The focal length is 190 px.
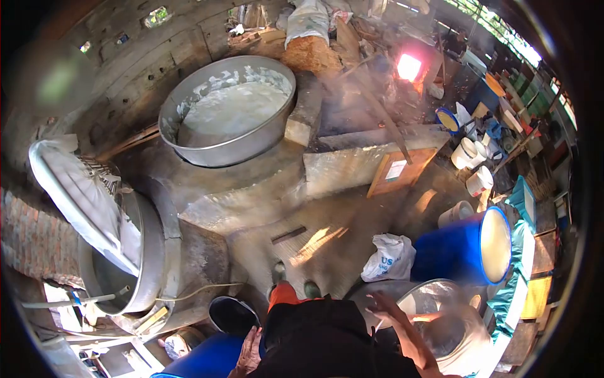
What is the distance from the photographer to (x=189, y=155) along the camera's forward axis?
98.1 cm

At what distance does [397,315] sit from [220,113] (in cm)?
153.6

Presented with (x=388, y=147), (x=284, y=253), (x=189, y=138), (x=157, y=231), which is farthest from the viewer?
(x=284, y=253)

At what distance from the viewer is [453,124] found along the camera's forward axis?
1.83 m

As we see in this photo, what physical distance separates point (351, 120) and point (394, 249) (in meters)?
1.07

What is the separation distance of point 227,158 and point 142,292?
864 mm

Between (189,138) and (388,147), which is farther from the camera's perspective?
(189,138)

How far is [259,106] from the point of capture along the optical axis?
1326 mm

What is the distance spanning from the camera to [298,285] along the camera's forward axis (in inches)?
51.92

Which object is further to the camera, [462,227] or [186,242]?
[462,227]

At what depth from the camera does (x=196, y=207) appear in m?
0.98

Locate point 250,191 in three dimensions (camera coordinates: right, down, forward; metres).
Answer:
(-0.205, 0.016, 0.995)

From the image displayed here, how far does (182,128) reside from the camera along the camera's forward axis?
4.217ft

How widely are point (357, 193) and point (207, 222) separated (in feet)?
3.95

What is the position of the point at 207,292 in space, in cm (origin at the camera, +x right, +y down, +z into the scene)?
(-53.7, 67.5, 103.4)

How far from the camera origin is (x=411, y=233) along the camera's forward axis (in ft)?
4.92

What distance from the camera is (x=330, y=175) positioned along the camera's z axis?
130.6 centimetres

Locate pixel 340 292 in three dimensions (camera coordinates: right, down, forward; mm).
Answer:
(389, 797, 1286)

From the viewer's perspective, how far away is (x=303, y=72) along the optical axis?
1144 mm

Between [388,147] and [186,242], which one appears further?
[388,147]

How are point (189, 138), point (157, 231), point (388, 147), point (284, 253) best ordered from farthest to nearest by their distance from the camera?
point (284, 253) → point (189, 138) → point (388, 147) → point (157, 231)

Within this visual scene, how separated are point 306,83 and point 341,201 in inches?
37.78

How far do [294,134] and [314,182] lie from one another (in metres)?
0.45
